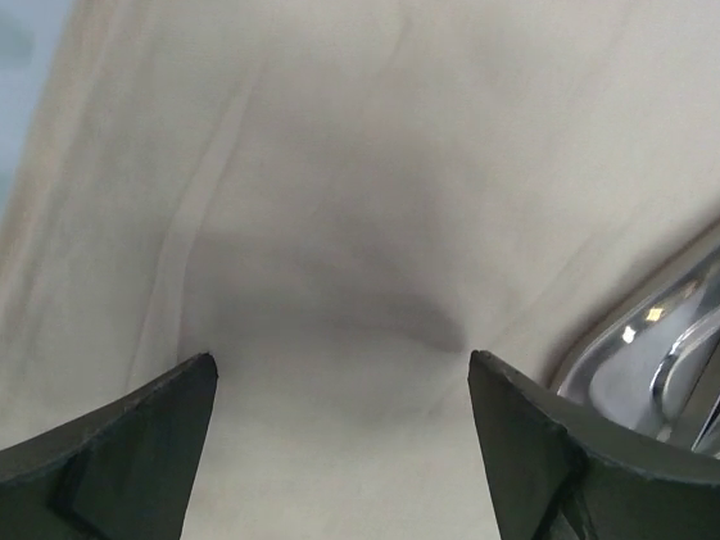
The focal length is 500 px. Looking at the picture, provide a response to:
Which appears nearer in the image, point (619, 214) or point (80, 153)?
point (80, 153)

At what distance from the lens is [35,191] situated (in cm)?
12.7

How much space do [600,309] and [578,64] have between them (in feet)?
0.249

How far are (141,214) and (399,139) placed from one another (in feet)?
0.233

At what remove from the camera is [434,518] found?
185mm

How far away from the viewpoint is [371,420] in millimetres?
166

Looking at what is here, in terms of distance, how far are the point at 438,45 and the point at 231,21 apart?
5.1 centimetres

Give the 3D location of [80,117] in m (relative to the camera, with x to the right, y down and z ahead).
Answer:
(-0.068, -0.037, 0.122)

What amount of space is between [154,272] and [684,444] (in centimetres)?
18.4

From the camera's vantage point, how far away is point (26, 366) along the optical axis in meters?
0.144

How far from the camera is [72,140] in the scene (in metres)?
0.124

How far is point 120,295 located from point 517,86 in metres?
0.122

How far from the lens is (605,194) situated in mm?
146

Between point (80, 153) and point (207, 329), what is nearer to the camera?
point (80, 153)

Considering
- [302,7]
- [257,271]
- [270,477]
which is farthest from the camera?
[270,477]

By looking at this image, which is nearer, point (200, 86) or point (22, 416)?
point (200, 86)

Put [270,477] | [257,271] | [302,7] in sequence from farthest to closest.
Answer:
[270,477] > [257,271] > [302,7]

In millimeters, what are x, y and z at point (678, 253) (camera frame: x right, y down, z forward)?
(101, -5, 156)

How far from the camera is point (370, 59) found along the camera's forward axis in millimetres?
125

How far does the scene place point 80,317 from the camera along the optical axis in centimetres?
14.1

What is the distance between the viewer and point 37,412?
0.492 feet

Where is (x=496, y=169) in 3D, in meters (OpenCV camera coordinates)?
(0.038, -0.028, 0.139)

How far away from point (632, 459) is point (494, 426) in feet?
0.169
